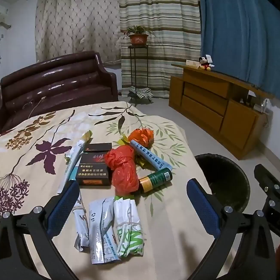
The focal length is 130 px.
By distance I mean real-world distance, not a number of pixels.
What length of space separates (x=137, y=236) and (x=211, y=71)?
161.3 centimetres

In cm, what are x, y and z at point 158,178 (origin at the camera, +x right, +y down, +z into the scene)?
(2.8, 5.6, 18.9)

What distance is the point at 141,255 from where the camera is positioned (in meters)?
0.112

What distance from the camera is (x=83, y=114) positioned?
0.456 metres

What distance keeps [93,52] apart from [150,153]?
7.863ft

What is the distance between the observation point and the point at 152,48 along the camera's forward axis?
1833 millimetres

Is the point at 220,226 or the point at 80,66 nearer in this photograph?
the point at 220,226

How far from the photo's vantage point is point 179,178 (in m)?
0.211

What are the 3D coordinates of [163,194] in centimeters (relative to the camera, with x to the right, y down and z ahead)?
(3.6, 8.2, 18.8)

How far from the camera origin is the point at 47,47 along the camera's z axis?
1449mm

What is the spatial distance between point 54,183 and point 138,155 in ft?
0.543

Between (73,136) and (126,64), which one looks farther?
(126,64)

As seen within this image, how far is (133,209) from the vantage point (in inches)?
5.98

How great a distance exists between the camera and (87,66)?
1874 millimetres

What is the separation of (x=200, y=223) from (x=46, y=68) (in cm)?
244.2

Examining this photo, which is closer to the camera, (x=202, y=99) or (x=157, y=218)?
(x=157, y=218)

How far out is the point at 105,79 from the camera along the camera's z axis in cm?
184.2
